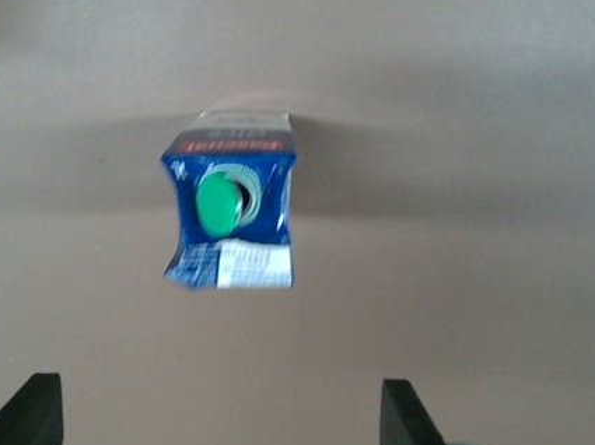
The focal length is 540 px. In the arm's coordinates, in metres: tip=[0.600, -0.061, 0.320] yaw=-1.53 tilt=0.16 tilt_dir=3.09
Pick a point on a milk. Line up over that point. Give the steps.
Milk: at (233, 202)
Where the gripper would land: (240, 264)
Offset right in the picture ≈ -0.003 m
Offset up in the picture ≈ 0.035 m
Picture right, in the arm's axes = (cos(yaw), sin(yaw)) = (cos(-1.53), sin(-1.53)) = (0.041, -0.999)
Picture up, in the arm's axes = (-sin(yaw), cos(yaw)) = (0.999, 0.041)
Move = offset right × picture right + offset up × picture up = -0.003 × (0.041, -0.999) + 0.035 × (0.999, 0.041) = (0.035, 0.004) m
New position = tip + move = (0.600, -0.061) + (0.035, 0.004) = (0.635, -0.057) m
Length of the move = √(0.035² + 0.004²) = 0.035 m
Lined up to begin with (within 0.02 m)? 0.035 ≥ 0.02, so no
